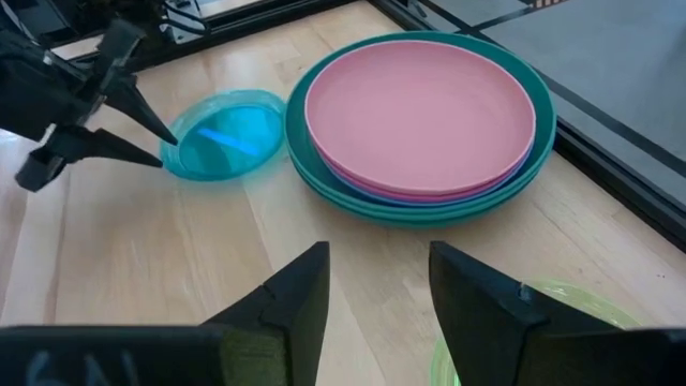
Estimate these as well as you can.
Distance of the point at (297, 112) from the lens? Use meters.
Roughly 0.348 meters.
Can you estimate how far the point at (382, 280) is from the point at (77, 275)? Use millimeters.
Roughly 283 millimeters.
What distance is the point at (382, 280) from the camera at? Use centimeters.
Roughly 28.3 centimeters.
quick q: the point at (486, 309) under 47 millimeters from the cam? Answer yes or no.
No.
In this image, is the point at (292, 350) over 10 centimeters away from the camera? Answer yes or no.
No.
